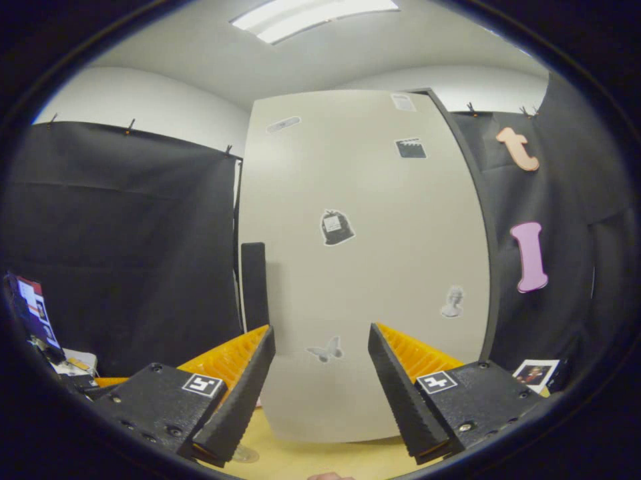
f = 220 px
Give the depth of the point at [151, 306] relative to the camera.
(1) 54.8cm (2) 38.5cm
1
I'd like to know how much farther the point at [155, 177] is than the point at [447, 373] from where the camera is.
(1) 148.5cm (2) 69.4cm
2
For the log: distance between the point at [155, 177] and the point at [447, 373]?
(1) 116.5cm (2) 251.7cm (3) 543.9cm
1
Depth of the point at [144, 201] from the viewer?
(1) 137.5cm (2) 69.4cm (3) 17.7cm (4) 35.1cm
2
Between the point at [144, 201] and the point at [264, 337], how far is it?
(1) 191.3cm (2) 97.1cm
2
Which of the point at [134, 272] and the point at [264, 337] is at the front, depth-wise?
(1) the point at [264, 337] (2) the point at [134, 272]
1
